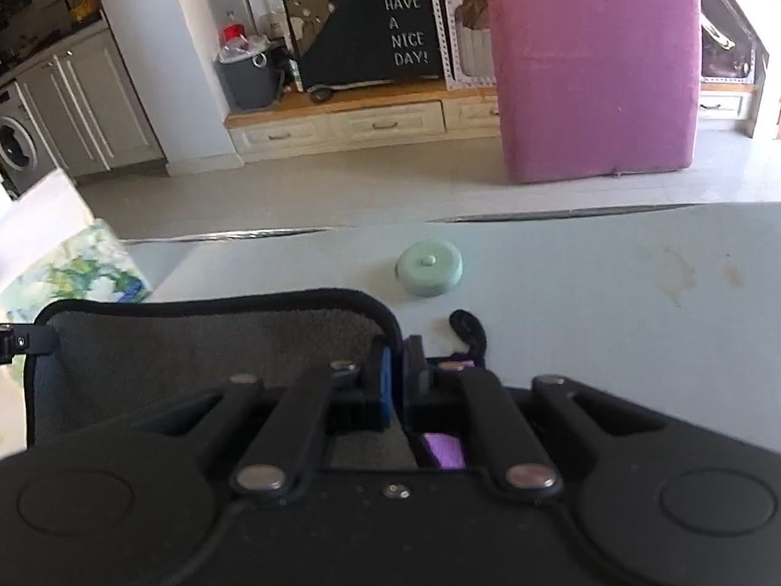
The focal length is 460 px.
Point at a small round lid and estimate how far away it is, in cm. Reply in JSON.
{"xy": [429, 268], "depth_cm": 35.5}
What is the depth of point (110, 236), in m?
0.37
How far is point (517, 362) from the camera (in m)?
0.29
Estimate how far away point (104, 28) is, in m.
1.69
